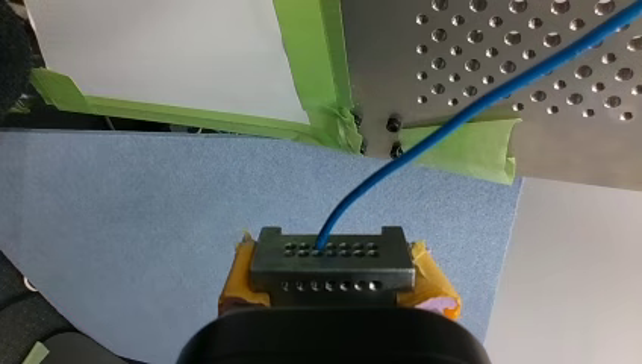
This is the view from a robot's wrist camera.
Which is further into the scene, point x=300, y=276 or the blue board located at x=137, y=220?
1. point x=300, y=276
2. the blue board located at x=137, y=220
2.
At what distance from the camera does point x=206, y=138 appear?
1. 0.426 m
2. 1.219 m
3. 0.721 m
1.
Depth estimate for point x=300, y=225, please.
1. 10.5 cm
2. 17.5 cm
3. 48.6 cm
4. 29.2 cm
3.
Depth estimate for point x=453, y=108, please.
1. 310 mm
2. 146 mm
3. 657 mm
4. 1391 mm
1.
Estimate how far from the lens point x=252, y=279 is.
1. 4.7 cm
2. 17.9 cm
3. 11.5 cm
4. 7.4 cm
3.
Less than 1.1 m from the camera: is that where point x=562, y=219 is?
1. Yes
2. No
1.
